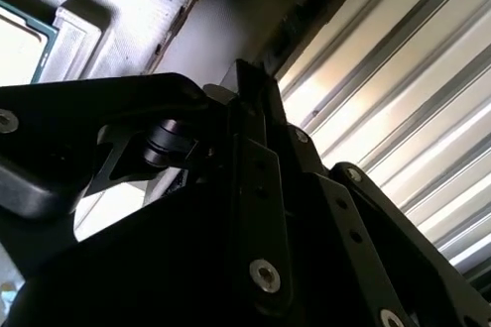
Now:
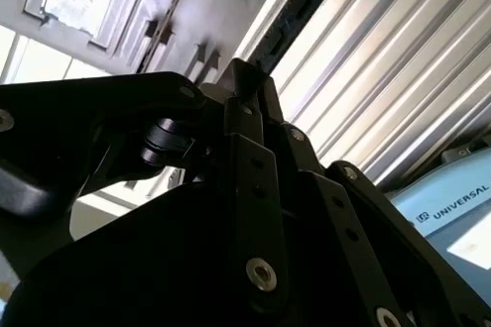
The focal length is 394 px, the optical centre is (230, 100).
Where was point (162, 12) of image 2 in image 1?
[133, 70]
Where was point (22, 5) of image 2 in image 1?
out of view
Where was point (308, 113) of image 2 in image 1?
hidden
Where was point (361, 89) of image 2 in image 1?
[404, 190]
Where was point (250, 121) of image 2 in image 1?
on the gripper
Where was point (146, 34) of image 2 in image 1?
hidden
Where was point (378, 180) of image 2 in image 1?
hidden
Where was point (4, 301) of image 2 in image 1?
on the gripper
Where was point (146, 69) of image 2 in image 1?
hidden
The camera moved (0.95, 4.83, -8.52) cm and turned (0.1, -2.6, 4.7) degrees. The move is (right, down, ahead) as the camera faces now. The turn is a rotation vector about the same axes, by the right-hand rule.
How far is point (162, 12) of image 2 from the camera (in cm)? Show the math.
In image 1: (133, 70)
Lens distortion: small
With the camera's turn undone = (133, 70) rotated by (-0.1, 2.6, -4.7) degrees = (150, 78)
Disparity in y = 78 - 12 = 66 px
Pixels from centre = 78 - 100 = -22 px
Depth = (focal length * move down - pixels from centre * move ahead) / disparity = (394 * 4.83 - (-22) * (-8.52)) / 66 = (1903.02 - 187.44) / 66 = 1715.58 / 66 = 26.0 cm
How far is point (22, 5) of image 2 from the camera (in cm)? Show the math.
In image 1: out of view, so can't triangulate
Estimated depth ~ 23.8 cm
